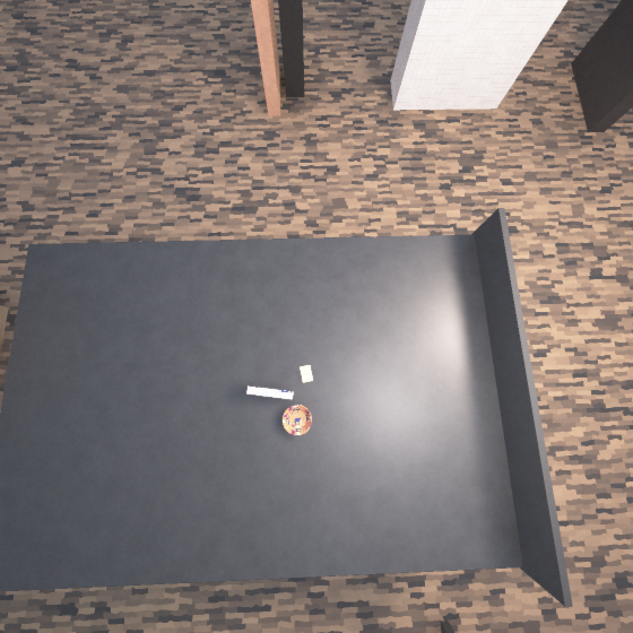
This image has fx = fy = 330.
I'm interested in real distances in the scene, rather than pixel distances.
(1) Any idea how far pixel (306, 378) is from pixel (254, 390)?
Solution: 18cm
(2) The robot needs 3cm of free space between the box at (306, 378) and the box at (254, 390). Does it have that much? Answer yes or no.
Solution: yes
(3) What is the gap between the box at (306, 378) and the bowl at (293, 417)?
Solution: 8cm
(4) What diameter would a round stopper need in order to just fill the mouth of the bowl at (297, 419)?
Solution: 9cm
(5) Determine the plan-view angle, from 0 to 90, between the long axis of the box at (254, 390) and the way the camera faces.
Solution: 88°
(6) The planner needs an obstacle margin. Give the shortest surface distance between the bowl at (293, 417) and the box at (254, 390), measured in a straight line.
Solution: 2cm
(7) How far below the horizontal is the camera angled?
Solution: 77°
